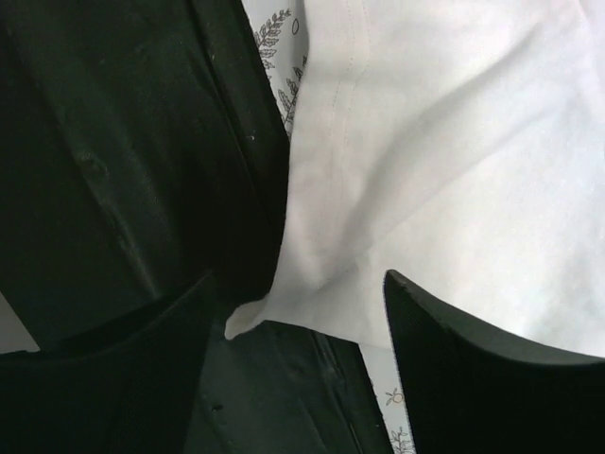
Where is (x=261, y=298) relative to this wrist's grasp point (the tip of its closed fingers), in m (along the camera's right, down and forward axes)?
(-0.017, 0.011, 0.019)

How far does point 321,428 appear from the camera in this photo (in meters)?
0.20

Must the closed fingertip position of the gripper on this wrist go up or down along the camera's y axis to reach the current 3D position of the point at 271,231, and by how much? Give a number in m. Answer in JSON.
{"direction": "up", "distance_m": 0.019}

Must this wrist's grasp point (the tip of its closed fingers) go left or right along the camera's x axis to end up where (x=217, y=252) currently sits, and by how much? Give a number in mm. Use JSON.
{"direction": "left", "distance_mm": 35}

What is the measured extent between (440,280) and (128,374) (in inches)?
5.48

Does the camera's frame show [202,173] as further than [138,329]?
Yes

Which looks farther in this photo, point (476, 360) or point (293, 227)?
point (293, 227)

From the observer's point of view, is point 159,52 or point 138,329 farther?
point 159,52

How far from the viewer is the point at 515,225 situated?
0.551 feet

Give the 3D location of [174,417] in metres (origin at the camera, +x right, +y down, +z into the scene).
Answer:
(-0.037, 0.054, 0.107)

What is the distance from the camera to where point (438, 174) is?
0.16 m

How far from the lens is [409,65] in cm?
14.4

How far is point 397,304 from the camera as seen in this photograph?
136 millimetres

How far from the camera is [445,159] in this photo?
0.16m

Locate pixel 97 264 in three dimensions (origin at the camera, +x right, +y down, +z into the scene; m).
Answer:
(-0.088, 0.014, 0.157)

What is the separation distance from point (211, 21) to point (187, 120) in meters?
0.04

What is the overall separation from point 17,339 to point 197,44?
150mm

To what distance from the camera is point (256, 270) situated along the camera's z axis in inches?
6.50

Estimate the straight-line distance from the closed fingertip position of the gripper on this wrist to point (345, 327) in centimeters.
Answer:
4.3

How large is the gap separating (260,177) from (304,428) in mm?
134

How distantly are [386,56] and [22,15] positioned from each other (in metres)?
0.13

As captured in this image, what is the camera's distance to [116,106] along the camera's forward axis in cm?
14.0

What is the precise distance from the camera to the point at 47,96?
0.448 ft

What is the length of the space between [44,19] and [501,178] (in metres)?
0.19

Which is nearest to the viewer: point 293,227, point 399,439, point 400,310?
point 400,310

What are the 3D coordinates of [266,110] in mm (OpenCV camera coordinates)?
(-14, -47, 145)

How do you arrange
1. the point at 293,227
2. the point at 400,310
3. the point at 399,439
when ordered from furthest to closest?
the point at 399,439 > the point at 293,227 > the point at 400,310
